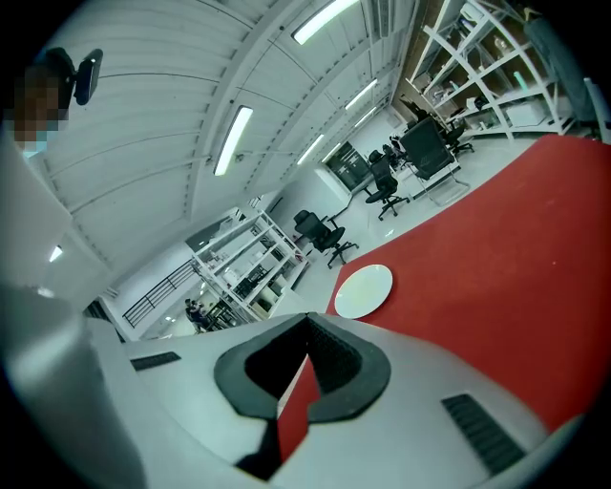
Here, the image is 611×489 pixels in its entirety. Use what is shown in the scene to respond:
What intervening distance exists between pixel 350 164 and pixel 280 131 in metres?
2.759

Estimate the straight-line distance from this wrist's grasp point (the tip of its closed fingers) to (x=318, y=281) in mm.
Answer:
2591

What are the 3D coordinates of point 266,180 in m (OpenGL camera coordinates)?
(-1.479, 2.161, -4.570)

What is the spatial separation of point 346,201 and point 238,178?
3511 mm

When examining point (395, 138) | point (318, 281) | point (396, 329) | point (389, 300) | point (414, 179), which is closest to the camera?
point (396, 329)

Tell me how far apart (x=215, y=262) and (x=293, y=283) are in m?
1.716

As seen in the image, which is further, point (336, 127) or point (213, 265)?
point (336, 127)

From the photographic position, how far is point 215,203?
10.785 feet

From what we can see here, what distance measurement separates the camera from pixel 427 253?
0.243 metres

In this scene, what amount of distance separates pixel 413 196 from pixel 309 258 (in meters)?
3.002

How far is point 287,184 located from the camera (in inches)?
199.82

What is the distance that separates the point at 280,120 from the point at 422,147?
9.101 ft

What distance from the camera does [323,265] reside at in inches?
118.72

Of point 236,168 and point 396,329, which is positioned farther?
point 236,168

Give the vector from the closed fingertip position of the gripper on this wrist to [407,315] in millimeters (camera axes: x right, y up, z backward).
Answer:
(157, -58, -77)

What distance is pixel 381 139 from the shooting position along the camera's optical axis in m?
4.057

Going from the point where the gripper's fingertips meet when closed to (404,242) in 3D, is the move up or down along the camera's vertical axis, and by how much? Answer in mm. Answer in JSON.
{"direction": "up", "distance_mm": 58}

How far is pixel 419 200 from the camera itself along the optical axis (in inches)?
76.48

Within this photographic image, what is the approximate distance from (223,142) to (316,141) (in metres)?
3.102

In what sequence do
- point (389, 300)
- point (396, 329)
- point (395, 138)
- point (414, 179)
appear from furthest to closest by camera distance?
1. point (395, 138)
2. point (414, 179)
3. point (389, 300)
4. point (396, 329)

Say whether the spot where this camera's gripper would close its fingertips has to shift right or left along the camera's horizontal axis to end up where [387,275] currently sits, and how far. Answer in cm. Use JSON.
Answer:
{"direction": "right", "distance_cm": 17.0}

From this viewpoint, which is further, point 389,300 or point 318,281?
point 318,281

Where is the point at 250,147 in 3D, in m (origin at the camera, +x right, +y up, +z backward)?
(-1.278, 2.076, -2.617)

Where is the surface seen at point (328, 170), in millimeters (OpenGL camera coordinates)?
(682, 2674, -4853)

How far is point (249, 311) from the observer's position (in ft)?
7.143

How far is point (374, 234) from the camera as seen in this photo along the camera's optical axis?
2300 millimetres

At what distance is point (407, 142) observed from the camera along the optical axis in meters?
1.209
